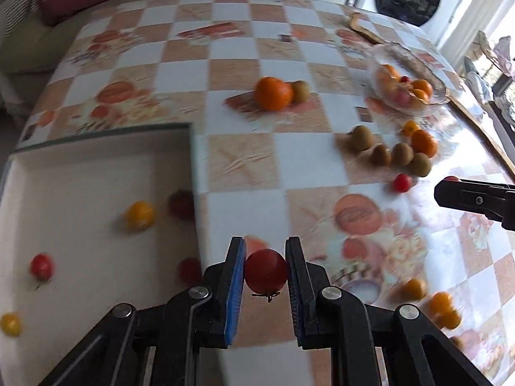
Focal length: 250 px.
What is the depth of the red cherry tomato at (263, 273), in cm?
11.7
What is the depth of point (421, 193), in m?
0.245
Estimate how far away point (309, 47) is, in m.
0.347
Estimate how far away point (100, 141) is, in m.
0.193
